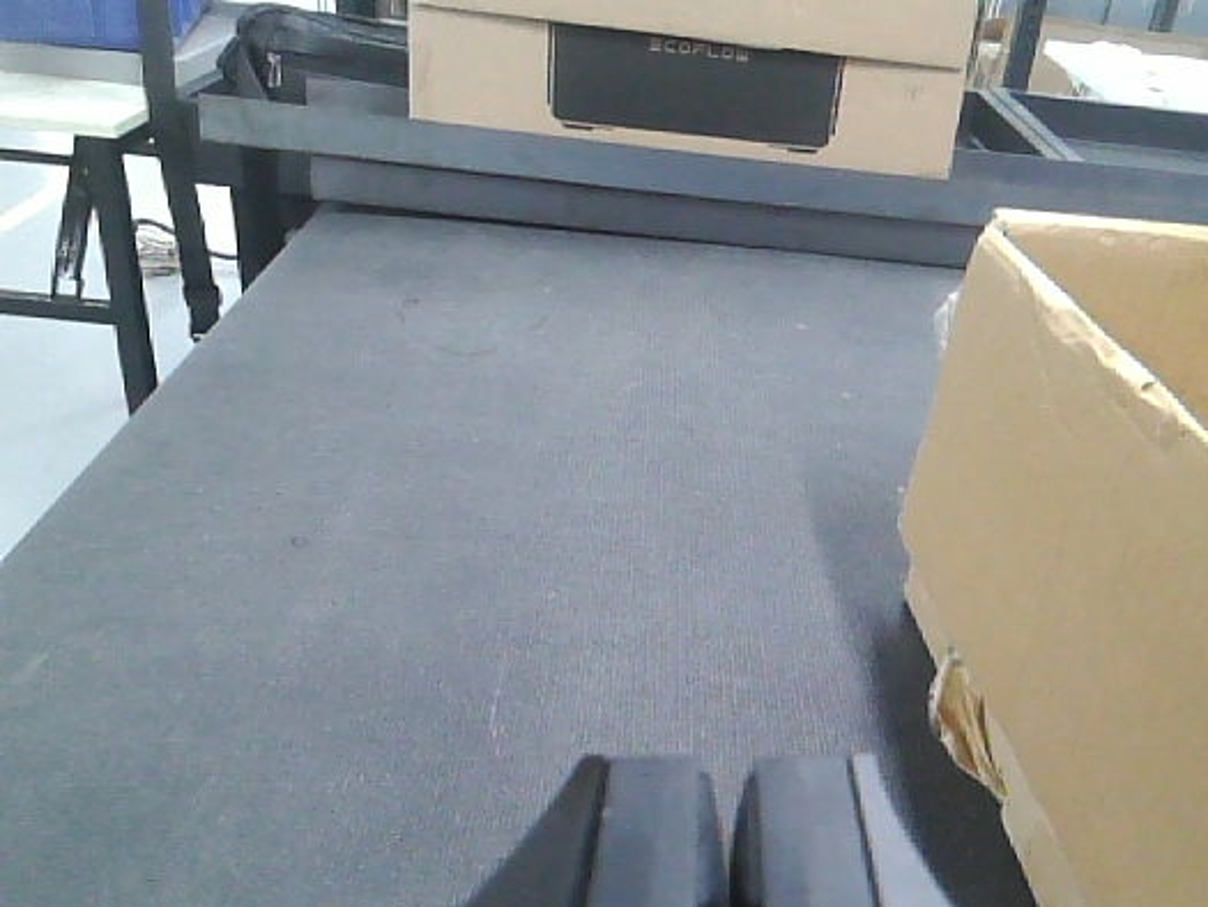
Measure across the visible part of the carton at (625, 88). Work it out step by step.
Physical size ≈ 50.7 cm
Endpoints: (410, 88), (962, 88)
Size in pixels = 962 - 410 = 552 px
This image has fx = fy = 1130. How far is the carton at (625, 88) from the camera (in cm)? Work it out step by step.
Distance = focal length × physical size / size in pixels = 1130 × 50.7 / 552 = 103.8 cm
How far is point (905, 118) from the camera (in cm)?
109.6
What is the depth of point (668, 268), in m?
1.012
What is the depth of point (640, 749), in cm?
47.1
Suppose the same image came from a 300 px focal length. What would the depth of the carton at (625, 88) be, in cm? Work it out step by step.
Distance = focal length × physical size / size in pixels = 300 × 50.7 / 552 = 27.6 cm
